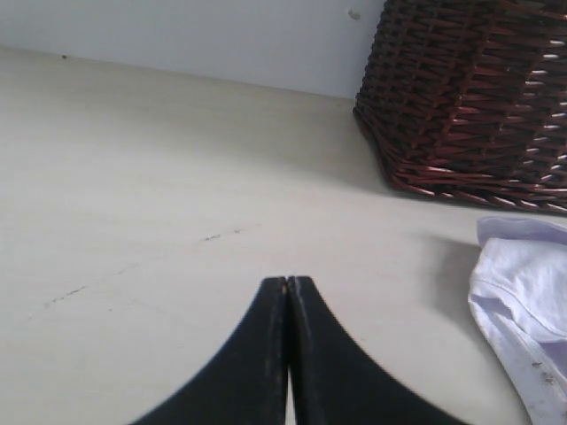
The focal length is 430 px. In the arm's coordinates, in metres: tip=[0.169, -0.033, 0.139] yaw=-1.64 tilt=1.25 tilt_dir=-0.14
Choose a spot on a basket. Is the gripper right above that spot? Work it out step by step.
Basket: pixel (469, 98)
Spot straight below the gripper: below the picture
Error right in the picture ≈ 0.193 m
Error up in the picture ≈ 0.310 m
Picture right, in the arm's axes = (cos(yaw), sin(yaw)) = (cos(-1.64), sin(-1.64)) = (-0.069, -0.998)
Picture up, in the arm's axes = (-sin(yaw), cos(yaw)) = (0.998, -0.069)
Move = error right × picture right + error up × picture up = 0.193 × (-0.069, -0.998) + 0.310 × (0.998, -0.069) = (0.296, -0.214) m
Goal = tip + move = (0.169, -0.033) + (0.296, -0.214) = (0.465, -0.247) m
Length of the move = √(0.296² + (-0.214)²) = 0.365 m
Lined up (within 0.02 m)? 0.365 ≥ 0.02, so no
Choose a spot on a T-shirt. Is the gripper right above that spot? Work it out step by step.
T-shirt: pixel (524, 300)
Spot straight below the gripper: below the picture
Error right in the picture ≈ 0.234 m
Error up in the picture ≈ 0.153 m
Picture right, in the arm's axes = (cos(yaw), sin(yaw)) = (cos(-1.64), sin(-1.64)) = (-0.069, -0.998)
Picture up, in the arm's axes = (-sin(yaw), cos(yaw)) = (0.998, -0.069)
Move = error right × picture right + error up × picture up = 0.234 × (-0.069, -0.998) + 0.153 × (0.998, -0.069) = (0.137, -0.244) m
Goal = tip + move = (0.169, -0.033) + (0.137, -0.244) = (0.306, -0.277) m
Length of the move = √(0.137² + (-0.244)²) = 0.280 m
Lined up (within 0.02 m)? 0.280 ≥ 0.02, so no
